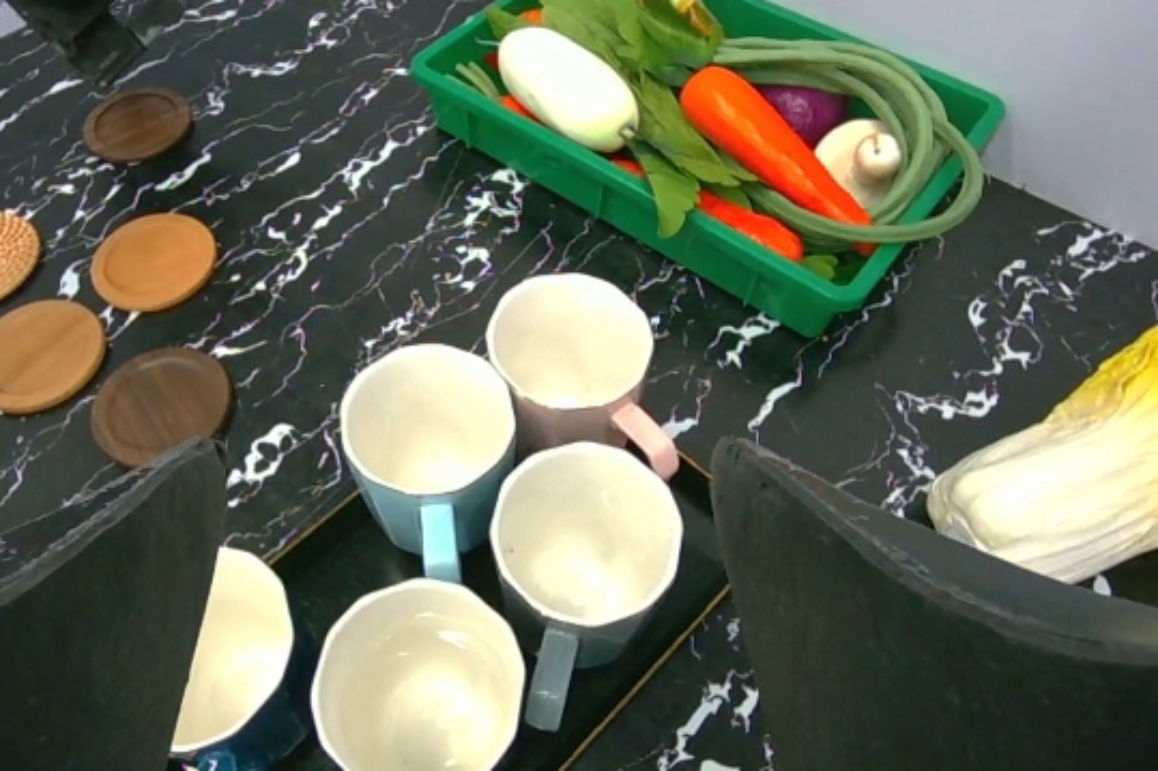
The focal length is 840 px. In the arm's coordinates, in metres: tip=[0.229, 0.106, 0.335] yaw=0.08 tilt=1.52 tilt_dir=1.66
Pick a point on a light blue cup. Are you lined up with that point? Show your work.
Light blue cup: pixel (426, 415)
Where the gripper would land if lowered vertically: (492, 745)
Offset right in the picture ≈ -0.033 m
Offset up in the picture ≈ 0.157 m
Picture right, in the arm's axes = (cos(yaw), sin(yaw)) = (cos(0.08), sin(0.08)) = (0.997, 0.080)
Picture up, in the arm's axes = (-sin(yaw), cos(yaw)) = (-0.080, 0.997)
Move = offset right * picture right + offset up * picture up = -0.033 * (0.997, 0.080) + 0.157 * (-0.080, 0.997) = (-0.045, 0.154) m
New position = tip + move = (0.229, 0.106) + (-0.045, 0.154) = (0.184, 0.260) m
Length of the move = sqrt((-0.045)^2 + 0.154^2) = 0.160 m
Lined up (within 0.02 m)? 0.160 >= 0.02, so no
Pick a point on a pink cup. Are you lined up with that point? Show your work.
Pink cup: pixel (570, 340)
Where the gripper would land if lowered vertically: (492, 745)
Offset right in the picture ≈ 0.042 m
Offset up in the picture ≈ 0.200 m
Picture right, in the arm's axes = (cos(yaw), sin(yaw)) = (cos(0.08), sin(0.08)) = (0.997, 0.080)
Picture up, in the arm's axes = (-sin(yaw), cos(yaw)) = (-0.080, 0.997)
Move = offset right * picture right + offset up * picture up = 0.042 * (0.997, 0.080) + 0.200 * (-0.080, 0.997) = (0.026, 0.203) m
New position = tip + move = (0.229, 0.106) + (0.026, 0.203) = (0.255, 0.309) m
Length of the move = sqrt(0.026^2 + 0.203^2) = 0.205 m
Lined up (within 0.02 m)? 0.205 >= 0.02, so no
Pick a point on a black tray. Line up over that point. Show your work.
Black tray: pixel (346, 559)
Where the gripper would land if lowered vertically: (492, 745)
Offset right in the picture ≈ -0.083 m
Offset up in the picture ≈ 0.120 m
Picture right, in the arm's axes = (cos(yaw), sin(yaw)) = (cos(0.08), sin(0.08)) = (0.997, 0.080)
Picture up, in the arm's axes = (-sin(yaw), cos(yaw)) = (-0.080, 0.997)
Move = offset right * picture right + offset up * picture up = -0.083 * (0.997, 0.080) + 0.120 * (-0.080, 0.997) = (-0.092, 0.113) m
New position = tip + move = (0.229, 0.106) + (-0.092, 0.113) = (0.137, 0.219) m
Length of the move = sqrt((-0.092)^2 + 0.113^2) = 0.146 m
Lined up before the move (within 0.02 m)? 0.146 >= 0.02, so no
